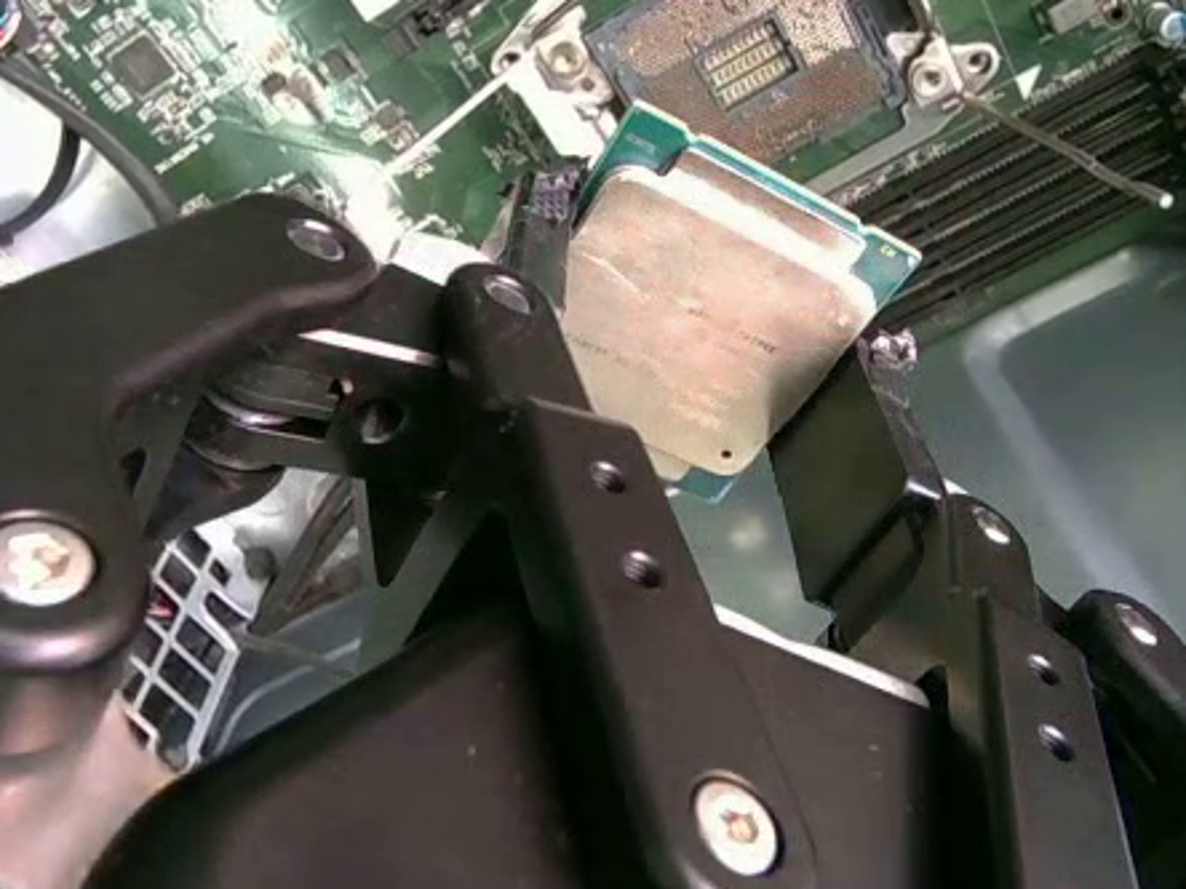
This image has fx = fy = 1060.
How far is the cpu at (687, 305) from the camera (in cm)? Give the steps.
Physical size ~ 4.1 cm
Edge pixels: (570, 240), (820, 379)
Size in pixels = sqrt((820 - 570)**2 + (379 - 240)**2) = 286 px
Distance = focal length * physical size / size in pixels = 1060 * 4.1 / 286 = 15.2 cm
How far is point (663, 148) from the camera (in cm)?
15.0
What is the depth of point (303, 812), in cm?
6.1
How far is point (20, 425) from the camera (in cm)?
7.2
